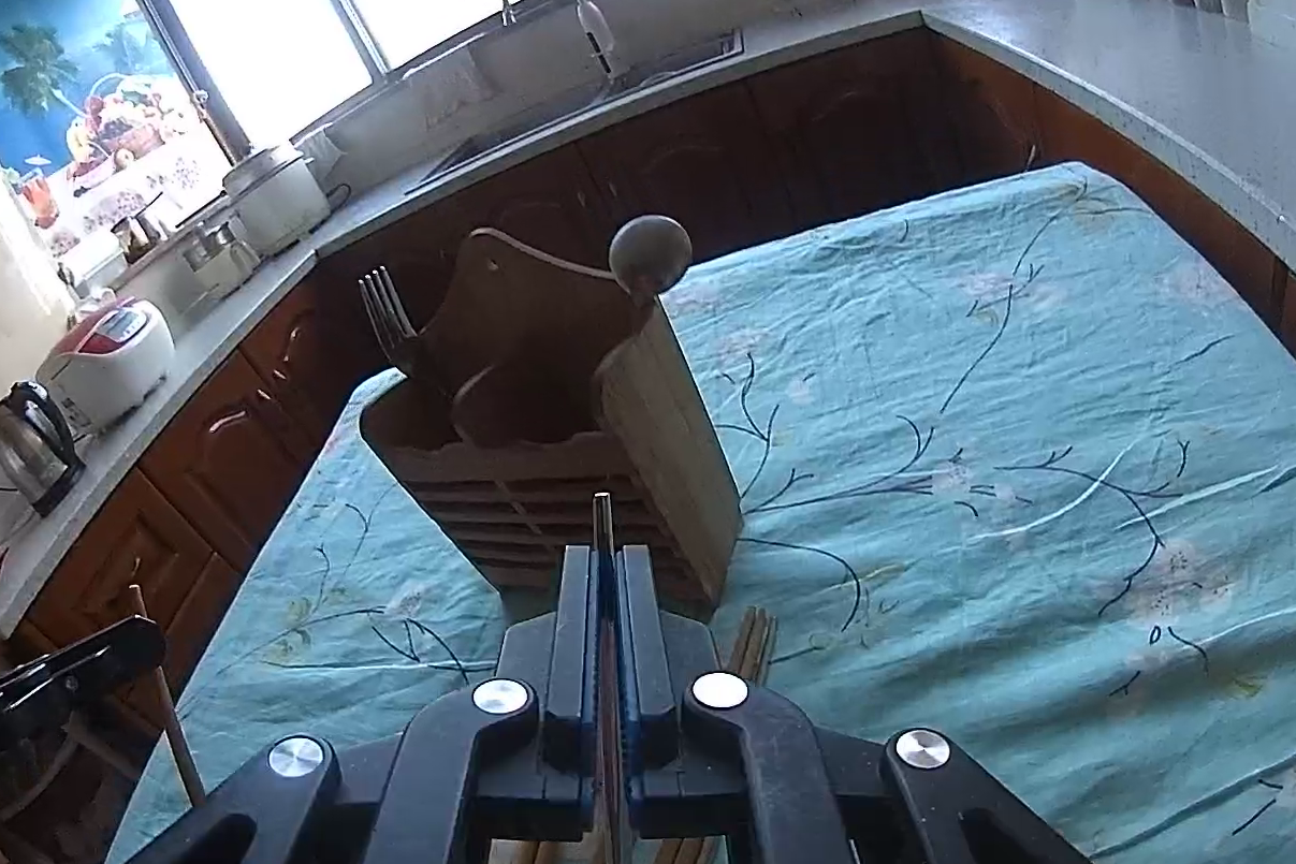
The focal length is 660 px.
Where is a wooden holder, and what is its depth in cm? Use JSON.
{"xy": [550, 390], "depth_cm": 30.0}
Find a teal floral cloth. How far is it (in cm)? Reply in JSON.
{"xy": [1057, 516], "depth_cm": 24.2}
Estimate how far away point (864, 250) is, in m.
0.475
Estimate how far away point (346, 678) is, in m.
0.362
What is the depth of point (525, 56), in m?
1.610
